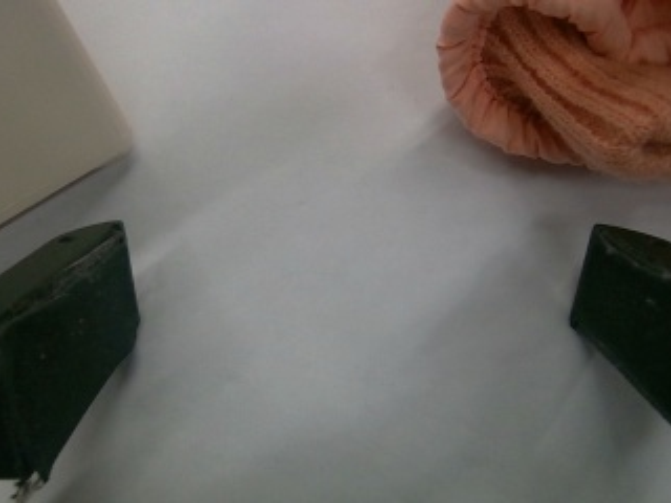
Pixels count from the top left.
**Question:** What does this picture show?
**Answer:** A white surface seen between two dark gripper fingers, with a bunched, ribbed salmon-orange fabric item at the top right and part of a pale, flat-sided object at the top left.

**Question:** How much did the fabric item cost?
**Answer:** Can't tell from the photo.

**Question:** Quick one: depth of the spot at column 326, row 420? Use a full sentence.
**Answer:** The spot at column 326, row 420 appears at a camera distance of 0.087 m.

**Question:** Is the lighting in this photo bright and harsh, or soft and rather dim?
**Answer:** Soft and rather dim.

